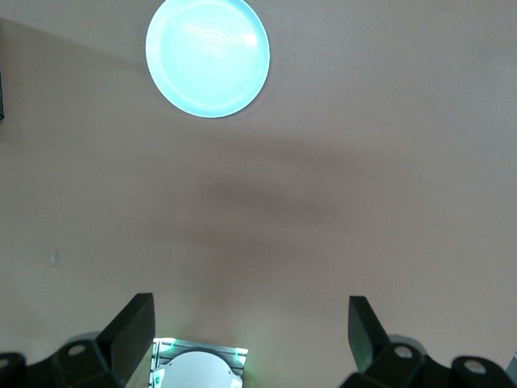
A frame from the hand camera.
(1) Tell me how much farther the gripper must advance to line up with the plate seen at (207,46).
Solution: Around 37.6 cm
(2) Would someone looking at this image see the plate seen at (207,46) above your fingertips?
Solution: Yes
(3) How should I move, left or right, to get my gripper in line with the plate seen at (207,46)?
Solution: Left
